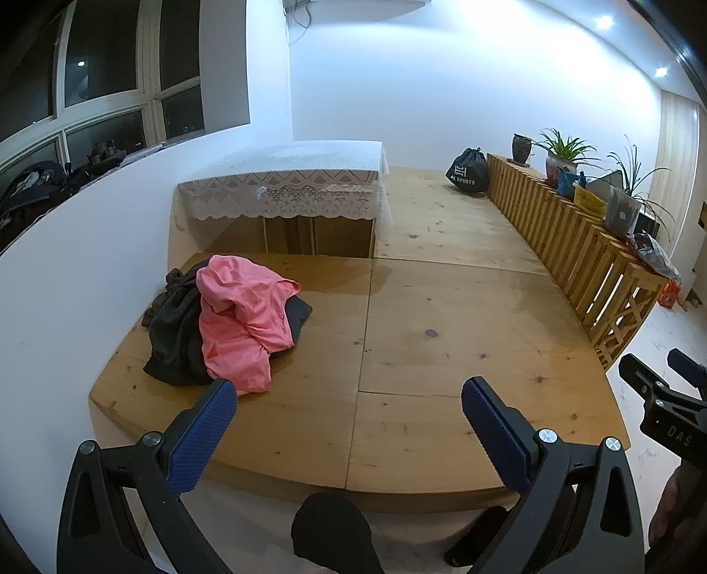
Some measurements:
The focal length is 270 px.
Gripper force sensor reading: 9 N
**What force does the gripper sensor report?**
9 N

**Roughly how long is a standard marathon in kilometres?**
About 42 kilometres

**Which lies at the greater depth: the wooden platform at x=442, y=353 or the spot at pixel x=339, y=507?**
I'd go with the wooden platform at x=442, y=353.

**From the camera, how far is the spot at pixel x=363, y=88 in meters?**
1.430 metres.

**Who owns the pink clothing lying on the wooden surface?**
Can't tell from the photo

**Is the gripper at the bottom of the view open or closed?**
Open

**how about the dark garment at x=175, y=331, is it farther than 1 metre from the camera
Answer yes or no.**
No

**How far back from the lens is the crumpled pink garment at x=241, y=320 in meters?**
Its depth is about 0.500 metres.

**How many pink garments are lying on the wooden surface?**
One

